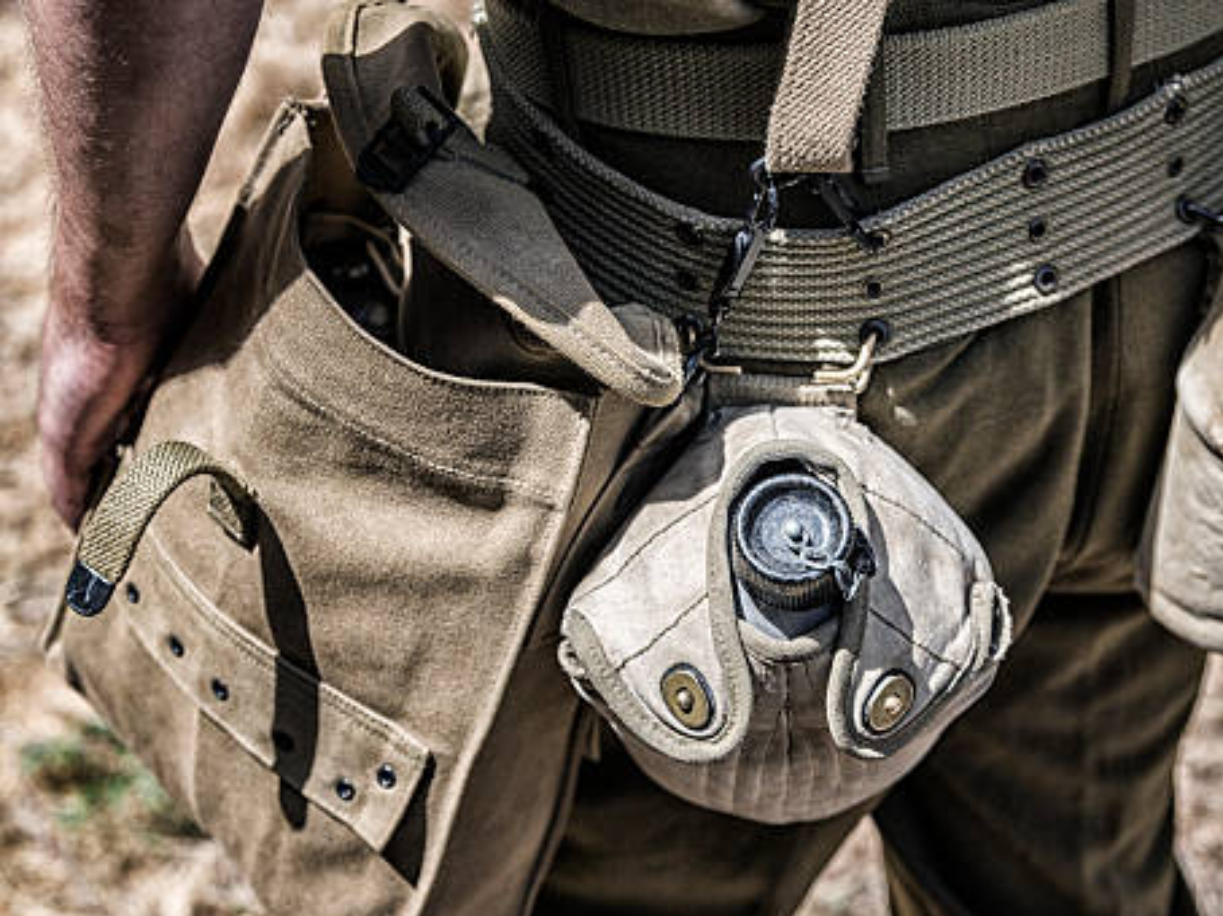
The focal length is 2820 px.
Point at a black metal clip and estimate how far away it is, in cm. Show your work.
Location: (405, 138)
Endpoints: (367, 187), (440, 98)
Size in pixels = √((440 - 367)² + (187 - 98)²) = 115 px
Actual size ≈ 4.8 cm
Depth = focal length · actual size / size in pixels = 2820 · 4.8 / 115 = 117.7 cm
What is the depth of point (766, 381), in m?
1.211
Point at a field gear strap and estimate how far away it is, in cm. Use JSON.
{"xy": [928, 233], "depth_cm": 120.6}
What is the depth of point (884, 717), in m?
1.158
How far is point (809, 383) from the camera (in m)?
1.206
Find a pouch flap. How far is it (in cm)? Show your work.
Location: (699, 602)
Endpoints: (564, 623), (989, 575)
Size in pixels = √((989 - 564)² + (623 - 575)²) = 428 px
Actual size ≈ 17.6 cm
Depth = focal length · actual size / size in pixels = 2820 · 17.6 / 428 = 116.0 cm
